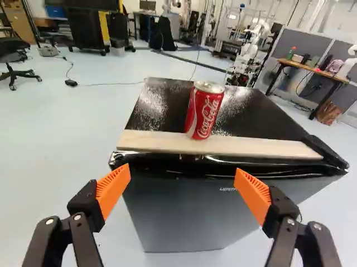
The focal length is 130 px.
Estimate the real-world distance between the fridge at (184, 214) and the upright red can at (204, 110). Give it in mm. 284 millimeters
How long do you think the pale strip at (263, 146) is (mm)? 427 millimeters
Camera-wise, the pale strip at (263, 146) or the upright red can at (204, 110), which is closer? the upright red can
